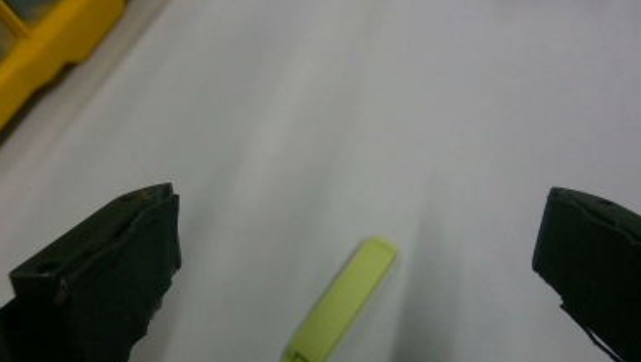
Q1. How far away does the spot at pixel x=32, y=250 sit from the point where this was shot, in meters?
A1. The depth is 0.160 meters.

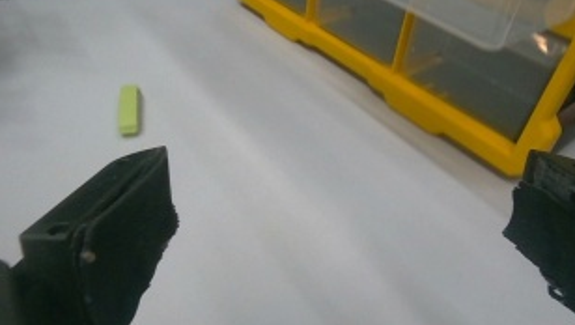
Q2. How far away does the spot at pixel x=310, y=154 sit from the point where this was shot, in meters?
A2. The depth is 0.300 meters.

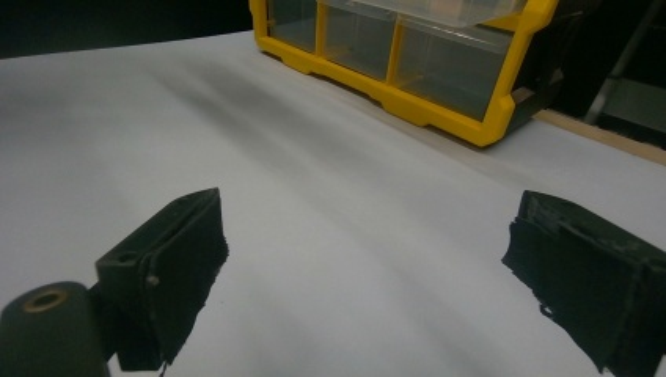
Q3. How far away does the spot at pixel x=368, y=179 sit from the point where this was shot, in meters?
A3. The depth is 0.282 meters.

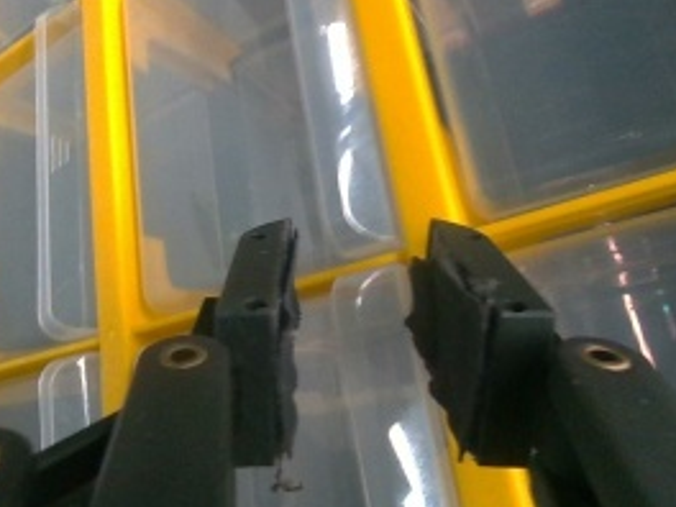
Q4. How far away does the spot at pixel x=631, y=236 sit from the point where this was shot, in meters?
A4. The depth is 0.092 meters.

